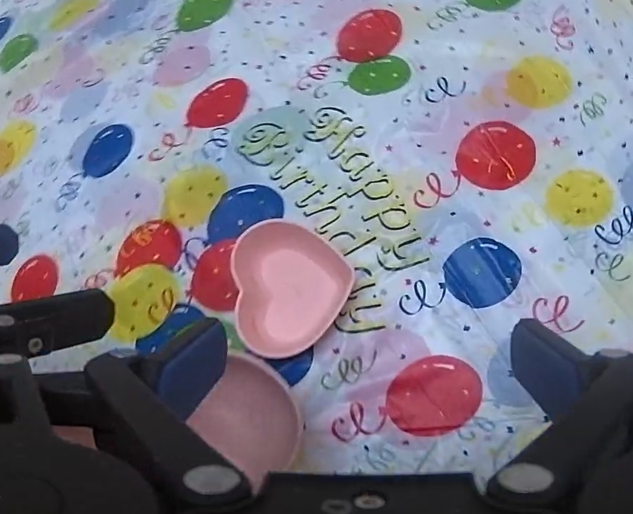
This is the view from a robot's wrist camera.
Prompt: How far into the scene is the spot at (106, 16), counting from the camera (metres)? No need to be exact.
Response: 0.39 metres

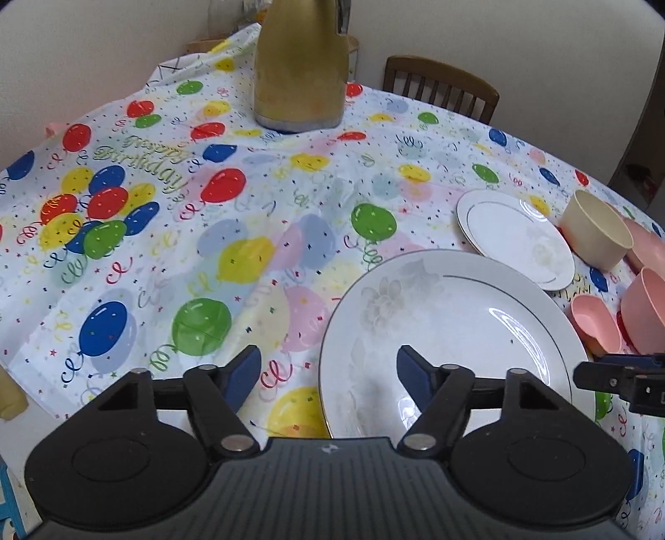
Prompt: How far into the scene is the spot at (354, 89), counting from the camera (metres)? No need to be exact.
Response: 0.52 metres

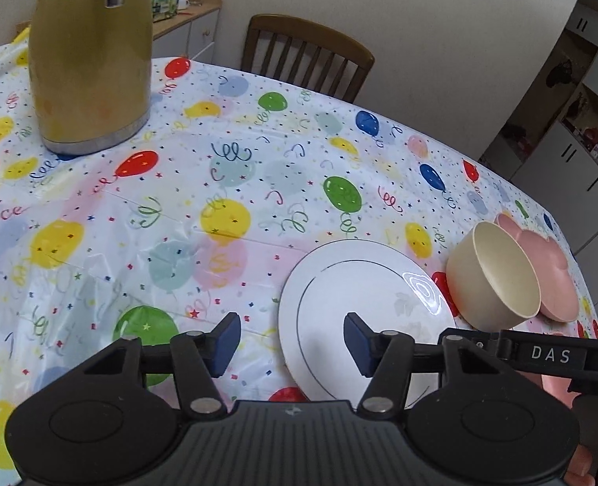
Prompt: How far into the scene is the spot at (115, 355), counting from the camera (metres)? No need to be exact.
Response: 0.08 metres

